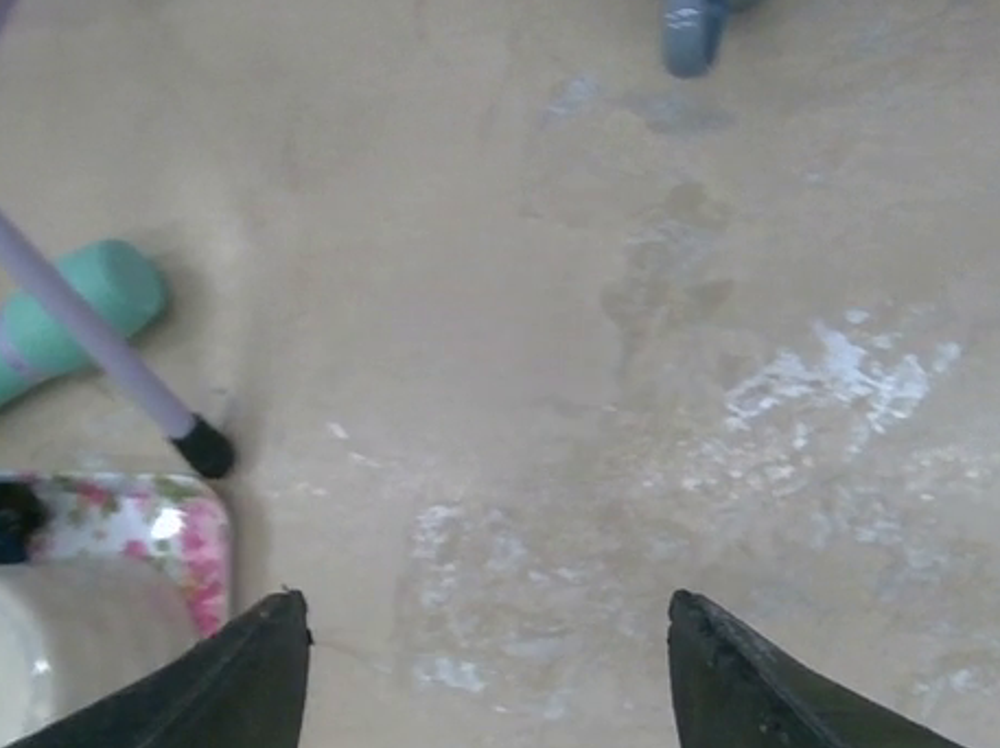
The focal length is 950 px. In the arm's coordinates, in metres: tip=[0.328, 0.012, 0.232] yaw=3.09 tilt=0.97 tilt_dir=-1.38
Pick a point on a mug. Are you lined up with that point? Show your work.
Mug: pixel (1, 657)
Going straight down, the gripper lands at: (681, 626)
Gap right in the picture ≈ -0.230 m
Gap up in the picture ≈ -0.010 m
Picture right, in the arm's axes = (cos(yaw), sin(yaw)) = (cos(3.09), sin(3.09)) = (-0.999, 0.052)
Picture up, in the arm's axes = (-sin(yaw), cos(yaw)) = (-0.052, -0.999)
Move = gap right · picture right + gap up · picture up = -0.230 · (-0.999, 0.052) + (-0.010) · (-0.052, -0.999) = (0.230, -0.002) m
Goal = tip + move = (0.328, 0.012) + (0.230, -0.002) = (0.558, 0.010) m
Length of the move = √(0.230² + (-0.002)²) = 0.230 m
Lined up (within 0.02 m)? 0.230 ≥ 0.02, so no
